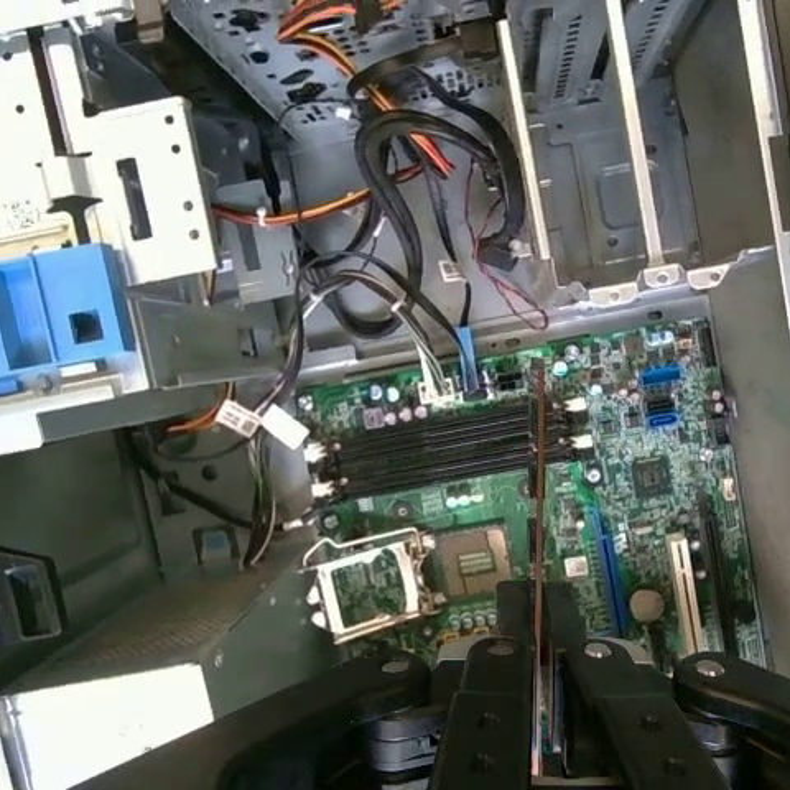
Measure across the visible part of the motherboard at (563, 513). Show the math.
Actual span ≈ 23.4 cm
Opposite edges: (332, 547), (738, 489)
Span in the image = √((738 - 332)² + (547 - 489)²) = 410 px
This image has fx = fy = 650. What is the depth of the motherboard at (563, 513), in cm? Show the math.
Depth = focal length · actual span / span in the image = 650 · 23.4 / 410 = 37.1 cm
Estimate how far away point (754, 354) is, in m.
0.318
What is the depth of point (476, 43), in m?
0.237
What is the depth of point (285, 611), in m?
0.331
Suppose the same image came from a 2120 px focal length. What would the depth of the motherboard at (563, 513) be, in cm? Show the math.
Depth = focal length · actual span / span in the image = 2120 · 23.4 / 410 = 121.0 cm
